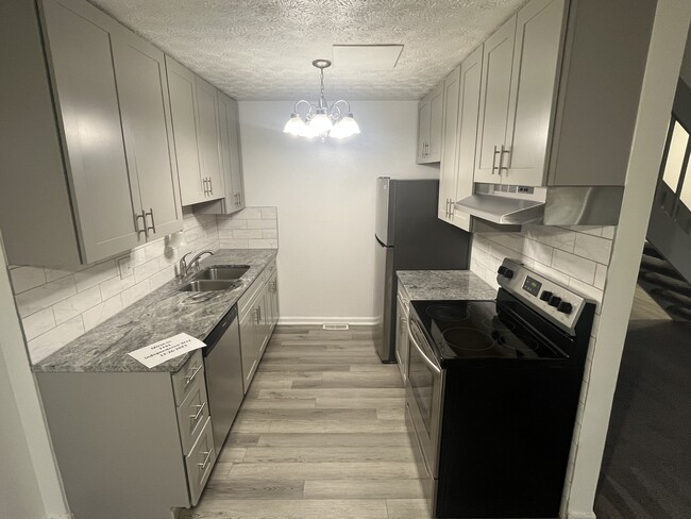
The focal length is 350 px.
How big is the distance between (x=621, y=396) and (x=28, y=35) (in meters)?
4.23

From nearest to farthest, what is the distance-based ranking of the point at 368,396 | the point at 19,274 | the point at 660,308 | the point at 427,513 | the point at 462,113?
1. the point at 19,274
2. the point at 427,513
3. the point at 462,113
4. the point at 368,396
5. the point at 660,308

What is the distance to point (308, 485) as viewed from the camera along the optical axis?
2.01m

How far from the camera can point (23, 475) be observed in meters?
1.60

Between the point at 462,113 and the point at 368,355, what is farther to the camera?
the point at 368,355

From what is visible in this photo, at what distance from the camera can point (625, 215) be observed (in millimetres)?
1366

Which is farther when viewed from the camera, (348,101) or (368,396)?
(348,101)

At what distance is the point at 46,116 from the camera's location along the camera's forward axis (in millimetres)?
1307

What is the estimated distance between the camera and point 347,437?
2.37 m

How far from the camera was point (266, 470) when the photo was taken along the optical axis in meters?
2.11

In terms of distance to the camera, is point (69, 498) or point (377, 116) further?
point (377, 116)

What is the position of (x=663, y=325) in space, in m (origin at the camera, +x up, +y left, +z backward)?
(-0.80, -3.81, -4.16)

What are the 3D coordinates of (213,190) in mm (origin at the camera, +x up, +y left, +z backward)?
(561, 1084, -2842)

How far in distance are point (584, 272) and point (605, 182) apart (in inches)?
17.3

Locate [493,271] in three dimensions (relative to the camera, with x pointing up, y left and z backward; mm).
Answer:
(-90, -1090, -2551)

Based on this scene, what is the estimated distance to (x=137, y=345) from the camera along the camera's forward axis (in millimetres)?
1705

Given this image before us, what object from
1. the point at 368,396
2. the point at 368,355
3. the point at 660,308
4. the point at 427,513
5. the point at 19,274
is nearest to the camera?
the point at 19,274

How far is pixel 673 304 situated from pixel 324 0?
4.82m

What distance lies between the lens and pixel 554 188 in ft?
4.53

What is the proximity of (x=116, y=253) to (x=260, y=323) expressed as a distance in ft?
5.49

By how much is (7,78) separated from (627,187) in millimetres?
2359

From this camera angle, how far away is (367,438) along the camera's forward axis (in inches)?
93.0

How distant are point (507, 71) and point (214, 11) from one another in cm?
138
